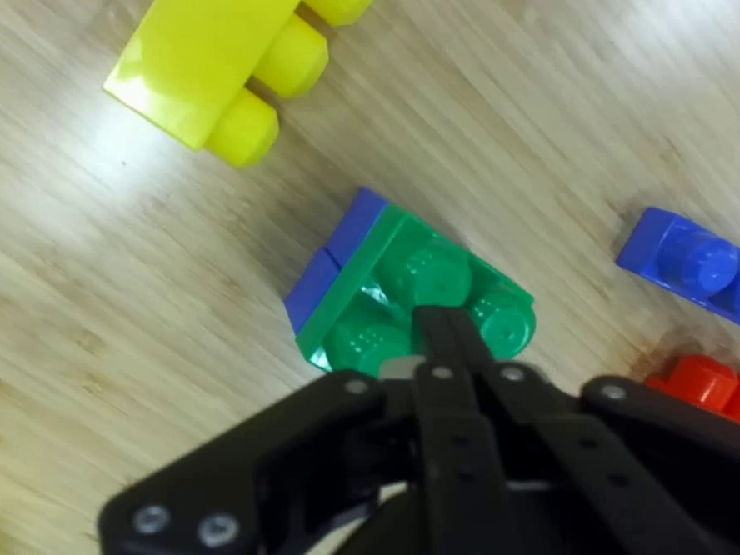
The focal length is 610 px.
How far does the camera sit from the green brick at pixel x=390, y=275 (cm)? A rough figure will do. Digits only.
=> 21
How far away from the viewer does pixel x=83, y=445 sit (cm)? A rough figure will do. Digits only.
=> 27
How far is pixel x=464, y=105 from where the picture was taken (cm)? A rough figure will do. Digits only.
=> 26
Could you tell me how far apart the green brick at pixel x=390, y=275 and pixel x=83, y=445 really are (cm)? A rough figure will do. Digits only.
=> 17
